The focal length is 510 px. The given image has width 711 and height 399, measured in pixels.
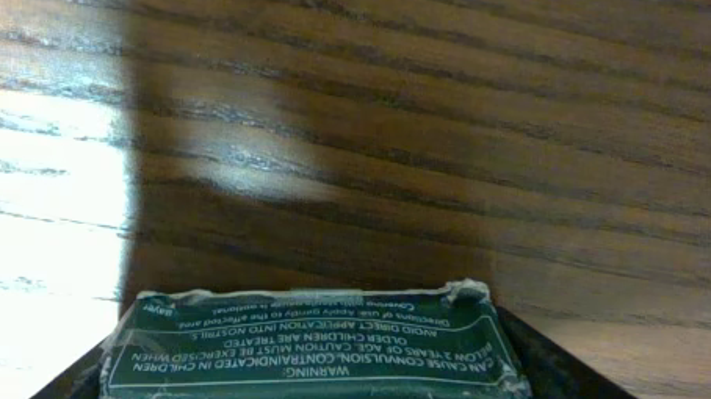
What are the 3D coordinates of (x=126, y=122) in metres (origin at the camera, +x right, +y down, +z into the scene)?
(-0.034, -0.011, 0.072)

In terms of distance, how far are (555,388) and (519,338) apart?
1.3 cm

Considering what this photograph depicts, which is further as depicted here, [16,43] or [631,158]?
[631,158]

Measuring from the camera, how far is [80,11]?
0.06 meters

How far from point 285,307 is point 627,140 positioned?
0.193 ft

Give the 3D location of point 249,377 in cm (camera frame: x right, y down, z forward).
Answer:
(-1.4, 2.4, 6.8)

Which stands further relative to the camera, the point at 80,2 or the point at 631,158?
the point at 631,158

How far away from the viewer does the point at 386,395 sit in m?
0.07

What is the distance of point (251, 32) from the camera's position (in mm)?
68

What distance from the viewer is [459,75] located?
0.246ft

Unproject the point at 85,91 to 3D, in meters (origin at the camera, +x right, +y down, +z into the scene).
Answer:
(-0.039, -0.016, 0.068)

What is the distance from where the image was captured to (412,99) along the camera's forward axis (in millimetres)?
76

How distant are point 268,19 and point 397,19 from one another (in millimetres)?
18

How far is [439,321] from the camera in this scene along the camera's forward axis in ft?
0.26

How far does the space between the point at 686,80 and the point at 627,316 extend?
1.80 inches

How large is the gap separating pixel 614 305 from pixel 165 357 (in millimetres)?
81

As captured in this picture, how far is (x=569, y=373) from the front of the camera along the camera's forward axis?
73mm

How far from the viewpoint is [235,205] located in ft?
0.27

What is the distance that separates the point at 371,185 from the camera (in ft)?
0.27

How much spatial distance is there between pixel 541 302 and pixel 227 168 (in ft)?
0.20
